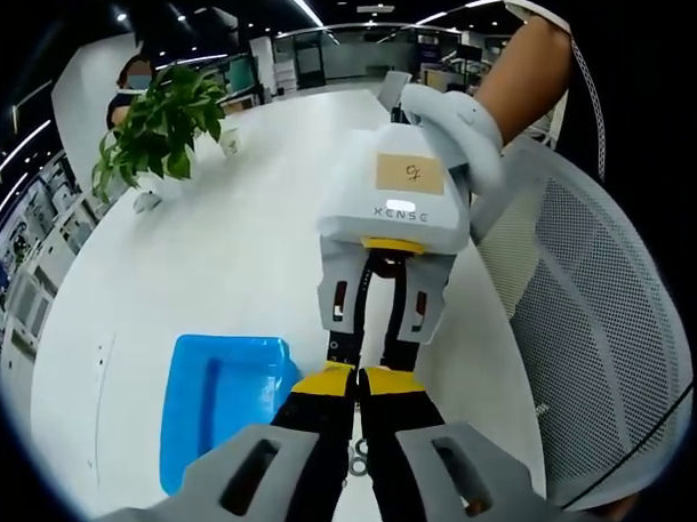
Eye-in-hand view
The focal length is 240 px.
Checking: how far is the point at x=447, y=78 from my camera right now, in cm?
343.2 cm
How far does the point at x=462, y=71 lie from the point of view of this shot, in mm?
3382 mm
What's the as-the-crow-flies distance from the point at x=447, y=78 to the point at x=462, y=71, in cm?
49.1 cm
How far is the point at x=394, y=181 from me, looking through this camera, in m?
0.080 m
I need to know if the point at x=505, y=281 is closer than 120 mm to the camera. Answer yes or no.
no
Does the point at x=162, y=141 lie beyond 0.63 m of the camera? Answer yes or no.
no
